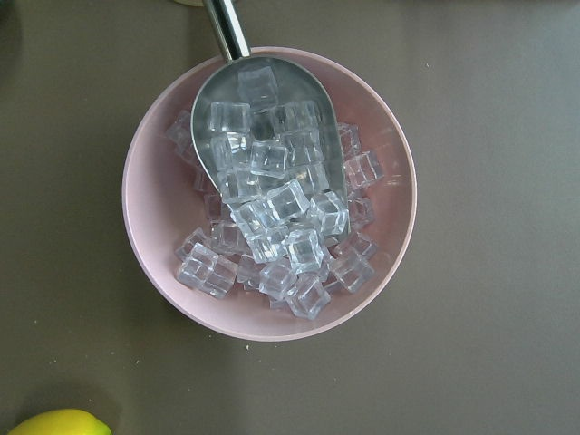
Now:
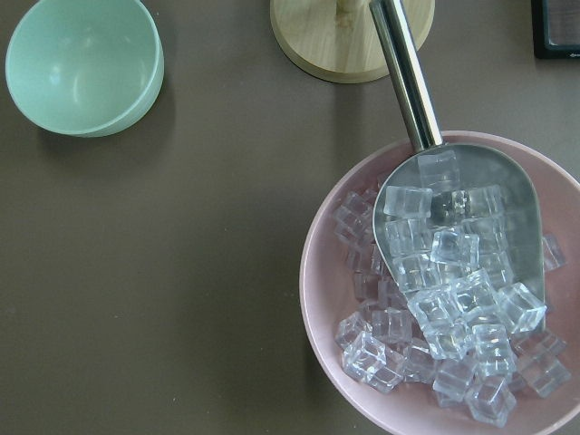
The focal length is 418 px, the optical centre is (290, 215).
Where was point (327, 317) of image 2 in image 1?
[168, 234]
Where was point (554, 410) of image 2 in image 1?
[356, 302]
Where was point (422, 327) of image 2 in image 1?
[245, 235]
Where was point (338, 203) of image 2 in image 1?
[170, 122]
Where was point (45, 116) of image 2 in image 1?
out of view
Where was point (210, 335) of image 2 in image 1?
[68, 259]
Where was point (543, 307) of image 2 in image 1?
[345, 211]
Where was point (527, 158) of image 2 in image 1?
[339, 75]
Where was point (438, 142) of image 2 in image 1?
[245, 55]
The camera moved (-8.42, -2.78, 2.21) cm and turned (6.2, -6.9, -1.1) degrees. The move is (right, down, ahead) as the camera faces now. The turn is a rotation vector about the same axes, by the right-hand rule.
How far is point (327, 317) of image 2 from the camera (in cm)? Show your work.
In image 1: (168, 234)
Lens distortion: small
With the camera's turn undone = (168, 234) rotated by (-6.2, 6.9, 1.1) degrees = (219, 277)
Disparity in x = 219 - 327 = -108 px
Pixels from centre = 219 - 290 = -71 px
Depth = (focal length * move right - pixels from centre * move ahead) / disparity = (418 * (-8.42) - (-71) * 2.21) / (-108) = (-3519.56 - (-156.91)) / (-108) = -3362.65 / (-108) = 31.1 cm
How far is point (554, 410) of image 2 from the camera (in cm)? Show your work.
In image 1: (356, 302)
Lens distortion: small
With the camera's turn undone = (356, 302) rotated by (-6.2, 6.9, 1.1) degrees = (409, 355)
Disparity in x = 409 - 554 = -145 px
Pixels from centre = 409 - 290 = 119 px
Depth = (focal length * move right - pixels from centre * move ahead) / disparity = (418 * (-8.42) - 119 * 2.21) / (-145) = (-3519.56 - 262.99) / (-145) = -3782.55 / (-145) = 26.1 cm
